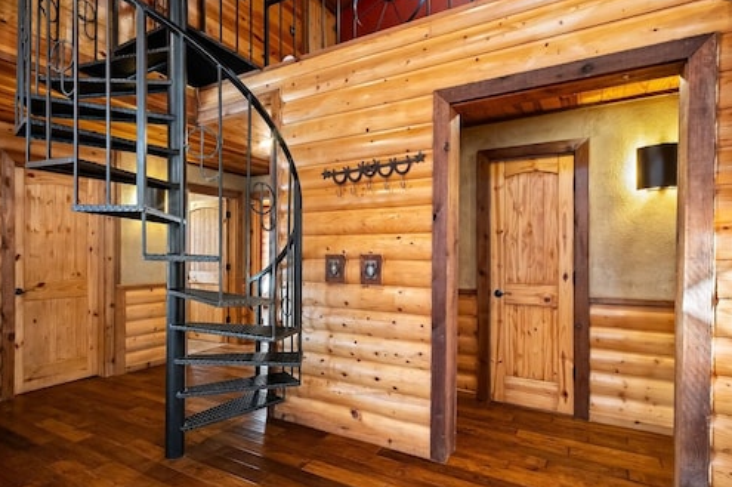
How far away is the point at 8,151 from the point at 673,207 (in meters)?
5.40

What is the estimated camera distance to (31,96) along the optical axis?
7.26 feet

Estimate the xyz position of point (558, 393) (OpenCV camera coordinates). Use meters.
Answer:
(1.53, 1.21, 3.38)

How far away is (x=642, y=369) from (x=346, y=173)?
8.39 ft

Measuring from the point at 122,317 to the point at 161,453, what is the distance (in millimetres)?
2245

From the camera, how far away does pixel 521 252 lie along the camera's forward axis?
11.8 ft

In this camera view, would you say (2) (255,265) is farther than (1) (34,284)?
Yes

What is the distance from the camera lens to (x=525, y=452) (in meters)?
2.64

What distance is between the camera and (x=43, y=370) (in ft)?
12.0

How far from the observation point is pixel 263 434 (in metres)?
2.75

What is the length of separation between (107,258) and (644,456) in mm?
4803

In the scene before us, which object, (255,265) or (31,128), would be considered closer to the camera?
(31,128)

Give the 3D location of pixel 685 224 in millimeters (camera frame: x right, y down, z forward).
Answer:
(1421, -80, 1969)

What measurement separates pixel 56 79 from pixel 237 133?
1.84 meters

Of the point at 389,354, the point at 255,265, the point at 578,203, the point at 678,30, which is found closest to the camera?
the point at 678,30

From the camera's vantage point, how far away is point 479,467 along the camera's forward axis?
2.41m

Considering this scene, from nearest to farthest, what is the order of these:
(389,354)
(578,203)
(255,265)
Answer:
(389,354) < (578,203) < (255,265)

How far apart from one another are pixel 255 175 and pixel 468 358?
419 centimetres

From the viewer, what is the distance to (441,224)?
2.50 m

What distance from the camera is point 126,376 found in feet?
13.2

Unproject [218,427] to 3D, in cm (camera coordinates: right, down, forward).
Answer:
(-107, 132, 285)

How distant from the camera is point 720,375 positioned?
188cm

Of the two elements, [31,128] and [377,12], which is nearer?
[31,128]
